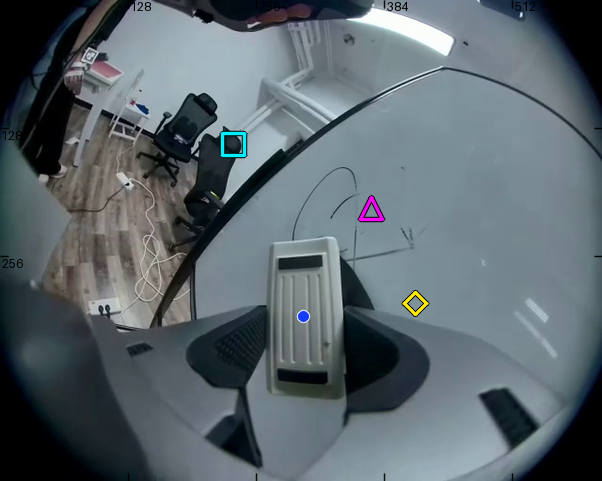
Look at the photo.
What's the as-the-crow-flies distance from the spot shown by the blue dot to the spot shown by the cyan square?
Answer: around 1539mm
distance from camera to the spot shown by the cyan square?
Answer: around 1105mm
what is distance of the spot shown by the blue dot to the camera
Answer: around 84mm
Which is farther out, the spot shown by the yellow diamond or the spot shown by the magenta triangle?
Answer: the spot shown by the magenta triangle
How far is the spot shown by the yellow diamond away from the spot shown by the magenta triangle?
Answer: around 91mm
